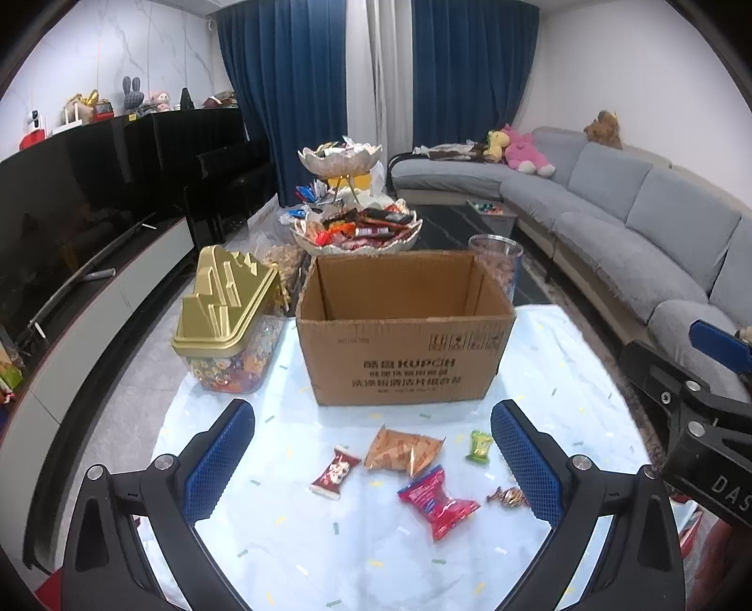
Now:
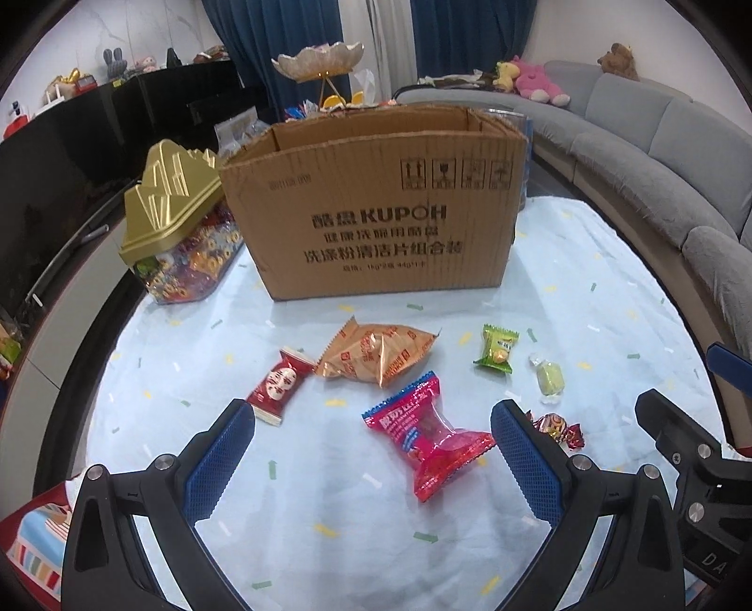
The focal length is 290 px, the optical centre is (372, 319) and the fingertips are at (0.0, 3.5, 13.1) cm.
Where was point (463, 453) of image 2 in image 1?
[460, 512]
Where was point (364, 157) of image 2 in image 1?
[408, 332]
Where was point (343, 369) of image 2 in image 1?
[383, 463]
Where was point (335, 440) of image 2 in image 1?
[378, 507]
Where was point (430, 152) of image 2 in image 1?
[451, 331]
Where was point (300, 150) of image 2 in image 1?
[365, 323]
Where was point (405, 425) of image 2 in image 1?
[426, 498]
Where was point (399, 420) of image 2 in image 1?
[422, 495]
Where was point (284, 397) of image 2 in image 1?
[341, 481]
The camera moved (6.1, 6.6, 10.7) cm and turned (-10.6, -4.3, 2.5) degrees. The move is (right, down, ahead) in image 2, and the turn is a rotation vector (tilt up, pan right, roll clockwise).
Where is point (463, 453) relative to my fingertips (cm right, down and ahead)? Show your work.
Match in image 1: (460, 512)
Lens distortion: too large to triangulate
Depth ~ 14.6 cm
Right of the camera ~ 5.2 cm
Down from the camera ~ 7.6 cm
From the fingertips = (right, down, depth) - fingertips = (5.2, 7.6, 14.6) - (0.0, 3.5, 13.1) = (5.2, 4.1, 1.5) cm
Between the fingers? no
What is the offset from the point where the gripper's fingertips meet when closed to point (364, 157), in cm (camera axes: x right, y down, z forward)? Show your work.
Match in image 1: (408, 332)
Lens distortion: too large to triangulate
Depth ~ 17.0 cm
Right of the camera ~ -0.5 cm
Down from the camera ~ -10.7 cm
From the fingertips = (right, down, depth) - fingertips = (-0.5, -10.7, 17.0) - (0.0, 3.5, 13.1) = (-0.5, -14.2, 3.9) cm
Between the fingers? no
